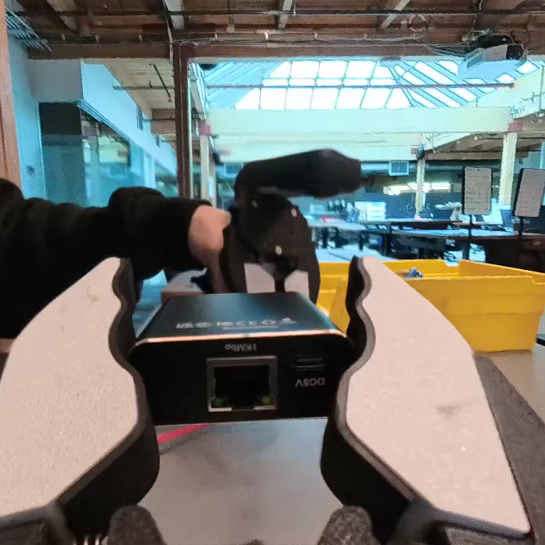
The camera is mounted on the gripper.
Q: what depth is pixel 279,230 at
A: 0.356 metres
Q: what depth is pixel 99,464 at
A: 0.064 metres
Q: what depth is pixel 509,327 at
A: 0.571 metres
Q: what depth is pixel 354,0 at
A: 5.184 metres
Q: what depth is pixel 532,341 at
A: 0.582 metres
Q: what depth is pixel 239,364 at
A: 0.096 metres
Q: please estimate depth for pixel 282,398
A: 0.098 metres
